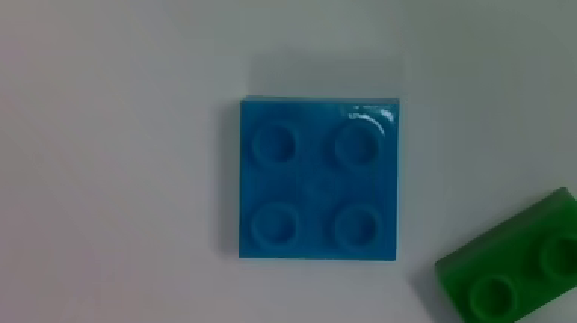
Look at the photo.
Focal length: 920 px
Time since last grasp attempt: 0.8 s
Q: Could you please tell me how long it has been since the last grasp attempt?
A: 0.8 seconds.
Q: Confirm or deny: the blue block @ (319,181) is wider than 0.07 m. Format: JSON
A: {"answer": false}
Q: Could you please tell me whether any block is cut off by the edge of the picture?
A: Yes, one is.
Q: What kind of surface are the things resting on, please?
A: A plain, whitish-grey surface.
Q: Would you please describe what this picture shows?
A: A blue toy block with four round studs sits near the middle of a plain pale surface, with part of a green studded block at the lower right.
